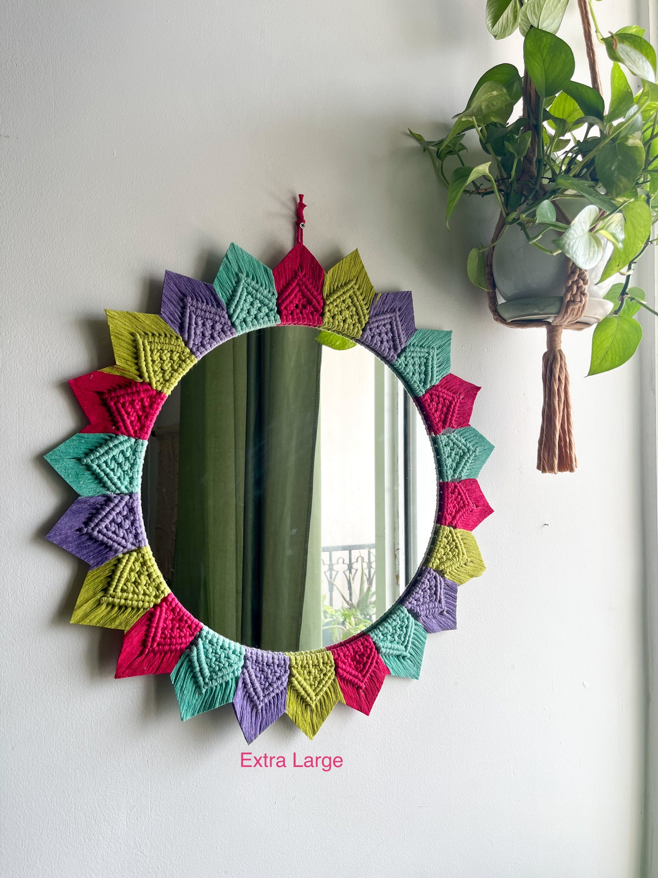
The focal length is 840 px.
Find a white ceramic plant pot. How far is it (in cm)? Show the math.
Location: (542, 279)
Edge pixels: (491, 265), (611, 302)
Size in pixels = √((611 - 491)² + (302 - 265)²) = 126 px
Physical size ≈ 15.6 cm
Depth = focal length · physical size / size in pixels = 840 · 15.6 / 126 = 104.0 cm
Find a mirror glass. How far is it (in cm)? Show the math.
Location: (289, 490)
Edge pixels: (287, 650), (289, 326)
Size in pixels = √((289 - 287)² + (650 - 326)²) = 324 px
Physical size ≈ 37.8 cm
Depth = focal length · physical size / size in pixels = 840 · 37.8 / 324 = 98.0 cm
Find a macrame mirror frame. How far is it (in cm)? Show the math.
Location: (120, 477)
Edge pixels: (247, 740), (300, 196)
Size in pixels = √((300 - 247)² + (740 - 196)²) = 547 px
Physical size ≈ 61.9 cm
Depth = focal length · physical size / size in pixels = 840 · 61.9 / 547 = 95.1 cm
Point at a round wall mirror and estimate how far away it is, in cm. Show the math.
Location: (275, 491)
Edge pixels: (250, 740), (299, 241)
Size in pixels = √((299 - 250)² + (740 - 241)²) = 501 px
Physical size ≈ 58.0 cm
Depth = focal length · physical size / size in pixels = 840 · 58.0 / 501 = 97.2 cm
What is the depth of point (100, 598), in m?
0.882
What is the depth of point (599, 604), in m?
1.249
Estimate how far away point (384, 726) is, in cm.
104.3
